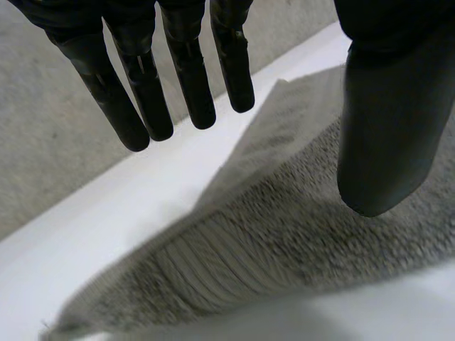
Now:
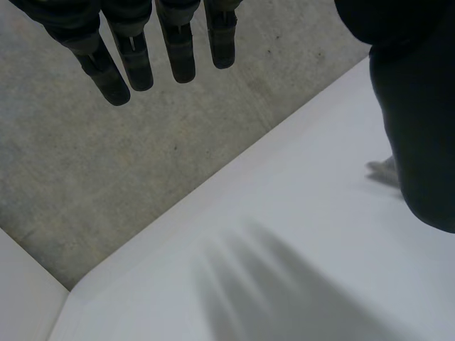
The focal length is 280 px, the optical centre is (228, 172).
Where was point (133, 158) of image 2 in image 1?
out of view
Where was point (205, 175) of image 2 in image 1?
[95, 170]
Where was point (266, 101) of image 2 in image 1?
[174, 89]
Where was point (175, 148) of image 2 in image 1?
[54, 135]
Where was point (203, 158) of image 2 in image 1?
[93, 150]
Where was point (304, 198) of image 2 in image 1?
[189, 204]
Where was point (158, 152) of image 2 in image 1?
[27, 139]
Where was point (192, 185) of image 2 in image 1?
[77, 183]
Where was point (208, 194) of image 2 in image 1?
[91, 194]
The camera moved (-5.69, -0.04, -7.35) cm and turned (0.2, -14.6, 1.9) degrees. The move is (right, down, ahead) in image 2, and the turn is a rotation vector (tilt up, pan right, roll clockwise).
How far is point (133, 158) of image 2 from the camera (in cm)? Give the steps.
Match in image 1: out of view, so can't triangulate
Estimated depth ≈ 58.9 cm
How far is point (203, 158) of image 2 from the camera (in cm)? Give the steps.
Match in image 1: (93, 150)
Lens distortion: small
Without the rotation = (93, 150) rotated by (-0.2, 14.6, -1.9) degrees = (172, 156)
Parallax in x = 172 - 203 = -31 px
Pixels from centre = 172 - 228 = -56 px
Depth = (focal length · move right - pixels from centre · move ahead) / parallax = (280 · (-5.69) - (-56) · (-7.35)) / (-31) = (-1593.2 - 411.6) / (-31) = -2004.8 / (-31) = 64.7 cm
